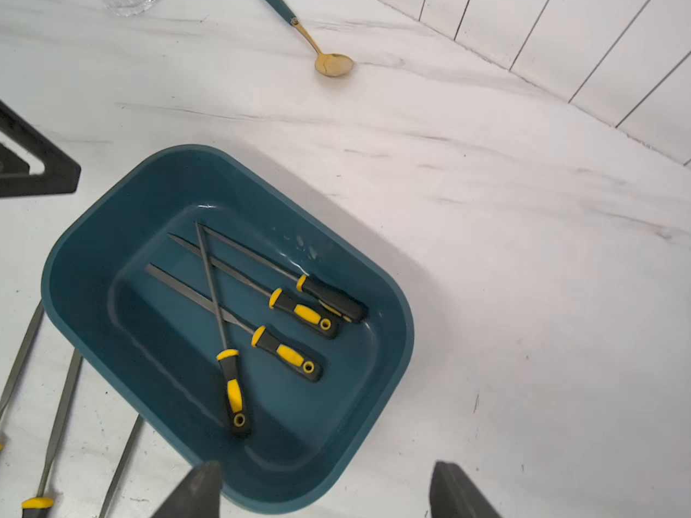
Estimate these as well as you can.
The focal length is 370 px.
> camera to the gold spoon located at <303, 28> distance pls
About 17.8 inches
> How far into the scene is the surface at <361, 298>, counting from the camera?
About 11.9 inches
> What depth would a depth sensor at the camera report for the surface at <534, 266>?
About 13.7 inches
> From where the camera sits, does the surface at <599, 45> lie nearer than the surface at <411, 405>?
Nope
